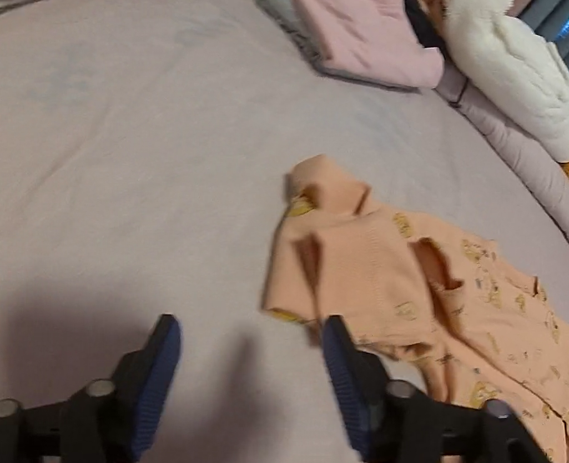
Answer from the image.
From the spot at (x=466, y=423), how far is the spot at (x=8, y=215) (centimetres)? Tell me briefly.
Measured in 3D, the distance from the spot at (x=466, y=423) to the spot at (x=8, y=215) is 21.8 centimetres.
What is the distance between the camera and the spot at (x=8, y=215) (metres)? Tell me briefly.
Looking through the camera, the spot at (x=8, y=215) is about 0.140 metres away.
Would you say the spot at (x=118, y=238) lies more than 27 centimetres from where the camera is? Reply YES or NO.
NO
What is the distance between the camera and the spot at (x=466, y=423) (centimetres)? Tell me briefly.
The camera sees the spot at (x=466, y=423) at a depth of 6.8 centimetres.
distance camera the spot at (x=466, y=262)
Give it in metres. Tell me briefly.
The spot at (x=466, y=262) is at a depth of 0.306 metres.
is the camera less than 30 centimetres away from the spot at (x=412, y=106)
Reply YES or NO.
NO
